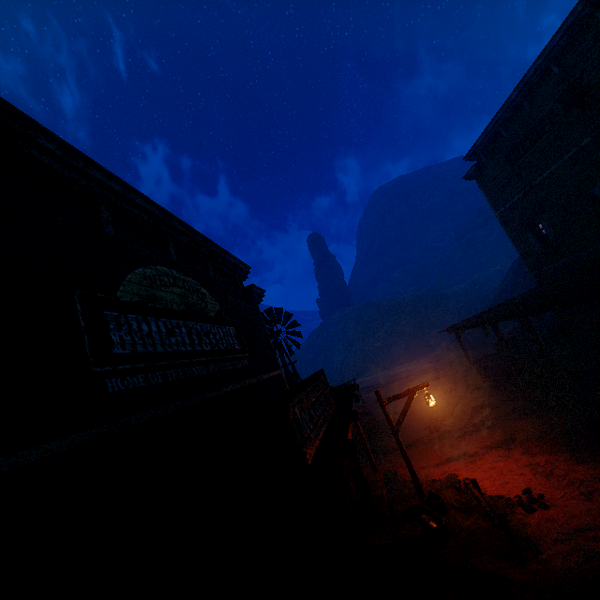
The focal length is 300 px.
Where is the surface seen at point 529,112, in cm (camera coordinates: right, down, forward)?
(1049, -860, 1373)

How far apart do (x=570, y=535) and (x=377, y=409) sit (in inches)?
671

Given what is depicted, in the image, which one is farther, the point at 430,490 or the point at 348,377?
the point at 348,377

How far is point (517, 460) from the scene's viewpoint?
357 inches

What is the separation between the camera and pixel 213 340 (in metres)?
6.73

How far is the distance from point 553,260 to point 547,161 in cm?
486

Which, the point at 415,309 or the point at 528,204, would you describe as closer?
the point at 528,204

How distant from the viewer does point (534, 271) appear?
16719 mm

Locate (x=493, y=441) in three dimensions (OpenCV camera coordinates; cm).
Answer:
(697, 508, 1080)

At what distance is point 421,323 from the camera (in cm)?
5003

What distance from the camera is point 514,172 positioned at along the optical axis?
15641 mm

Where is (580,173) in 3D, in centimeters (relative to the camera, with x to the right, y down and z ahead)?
(1182, -531, 1262)

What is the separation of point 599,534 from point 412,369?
30650 millimetres

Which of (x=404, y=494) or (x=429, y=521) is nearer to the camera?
(x=429, y=521)

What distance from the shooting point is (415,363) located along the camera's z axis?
127 ft

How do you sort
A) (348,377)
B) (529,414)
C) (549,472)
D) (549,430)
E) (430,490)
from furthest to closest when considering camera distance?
(348,377) → (529,414) → (549,430) → (430,490) → (549,472)

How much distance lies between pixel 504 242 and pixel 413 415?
64242 mm

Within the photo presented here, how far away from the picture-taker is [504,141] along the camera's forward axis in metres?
15.5

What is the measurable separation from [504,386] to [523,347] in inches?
181

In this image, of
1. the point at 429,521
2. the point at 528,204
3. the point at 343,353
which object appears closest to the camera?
the point at 429,521

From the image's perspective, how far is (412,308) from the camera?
53.2 metres

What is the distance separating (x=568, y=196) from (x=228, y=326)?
52.2 feet

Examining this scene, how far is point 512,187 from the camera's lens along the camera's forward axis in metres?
16.1
